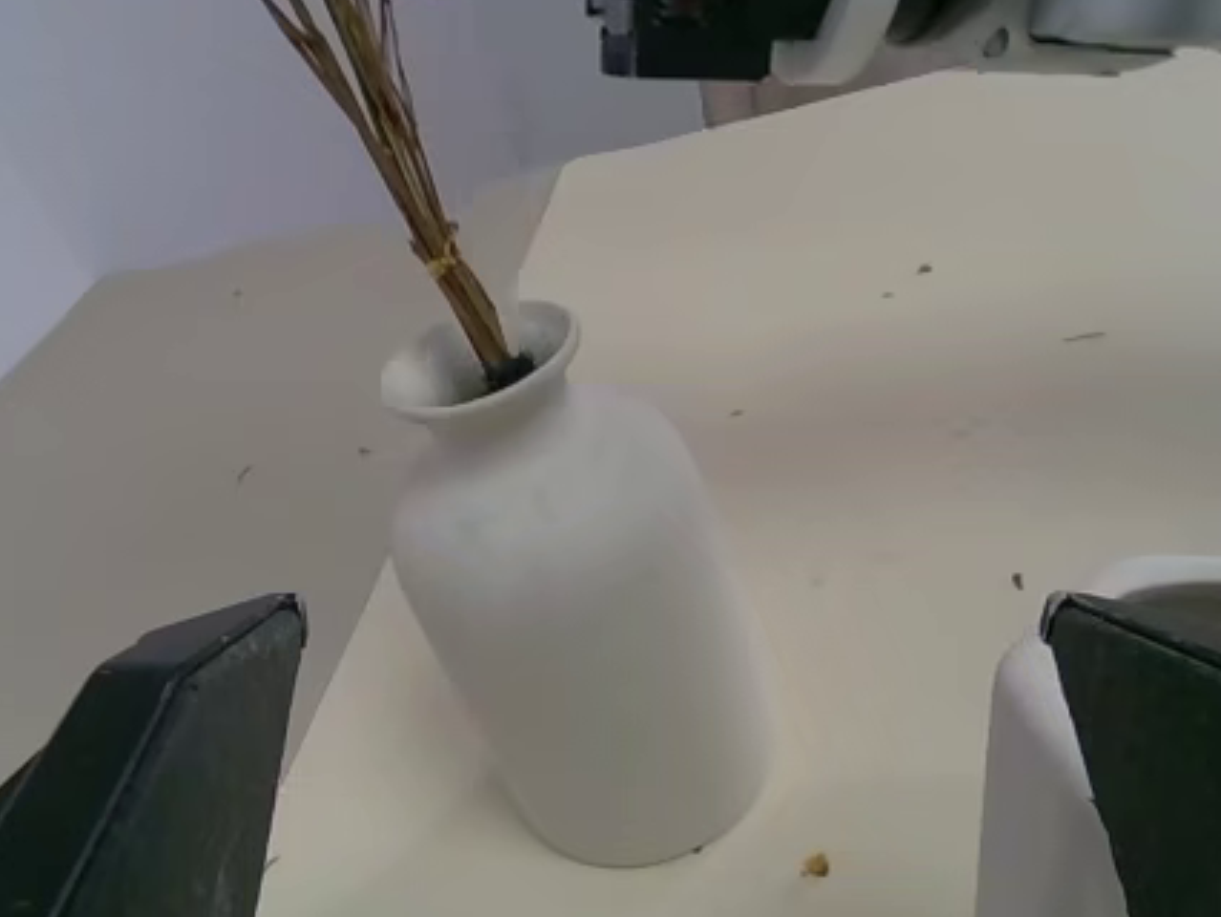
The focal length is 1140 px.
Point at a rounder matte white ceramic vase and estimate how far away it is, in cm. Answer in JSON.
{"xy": [560, 560], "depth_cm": 26.4}
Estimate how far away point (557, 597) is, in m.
0.27
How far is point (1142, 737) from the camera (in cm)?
8.8
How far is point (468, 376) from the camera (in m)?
0.27
